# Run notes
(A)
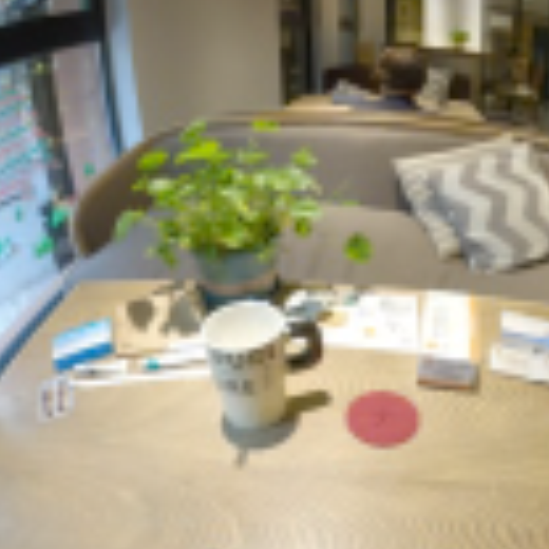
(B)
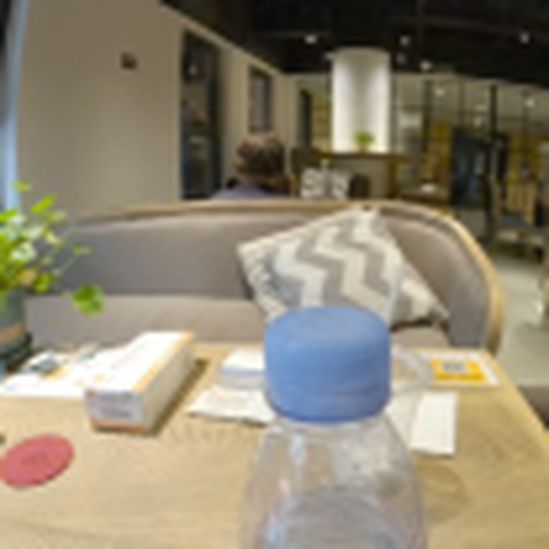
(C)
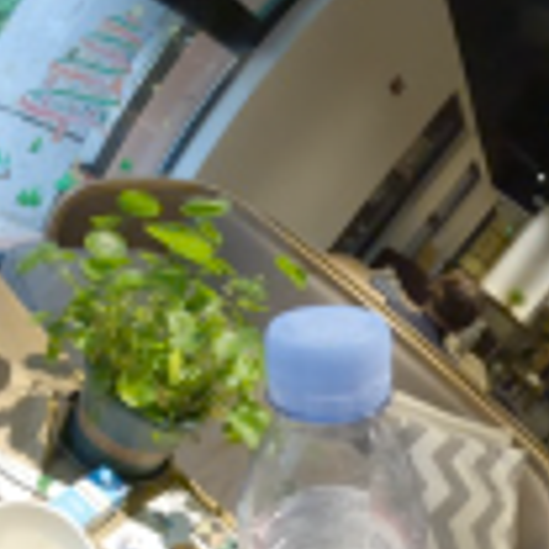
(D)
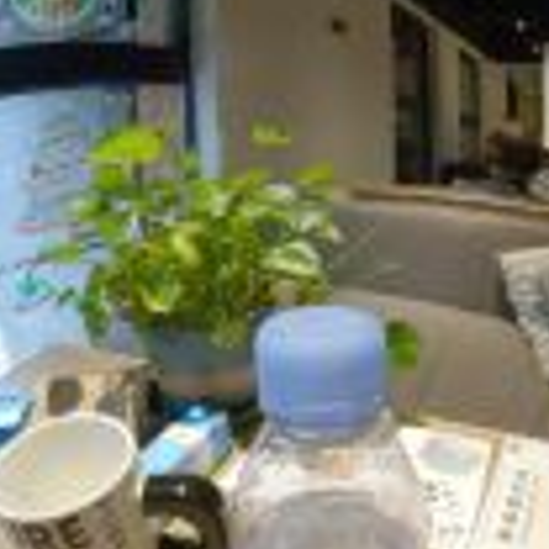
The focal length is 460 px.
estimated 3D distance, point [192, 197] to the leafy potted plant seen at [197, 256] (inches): 3.3
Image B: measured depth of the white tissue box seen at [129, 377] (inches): 18.0
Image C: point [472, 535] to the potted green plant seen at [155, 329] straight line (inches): 39.4
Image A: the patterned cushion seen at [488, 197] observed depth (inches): 50.1
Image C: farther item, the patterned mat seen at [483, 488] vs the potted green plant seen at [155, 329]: patterned mat
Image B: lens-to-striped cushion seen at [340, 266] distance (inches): 50.8
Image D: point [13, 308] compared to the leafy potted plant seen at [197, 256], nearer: leafy potted plant seen at [197, 256]
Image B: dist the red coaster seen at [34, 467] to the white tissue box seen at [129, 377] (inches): 5.5
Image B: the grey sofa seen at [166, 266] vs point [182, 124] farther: point [182, 124]
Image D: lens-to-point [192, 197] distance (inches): 17.2
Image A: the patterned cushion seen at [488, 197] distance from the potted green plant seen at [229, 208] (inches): 36.9
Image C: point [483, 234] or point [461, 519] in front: point [461, 519]
